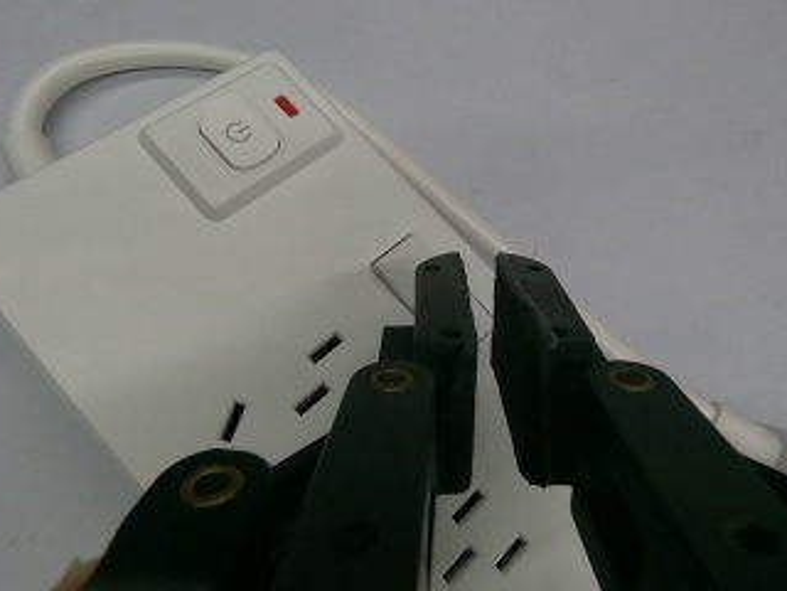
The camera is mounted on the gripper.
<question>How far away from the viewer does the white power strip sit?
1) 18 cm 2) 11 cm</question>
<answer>2)</answer>
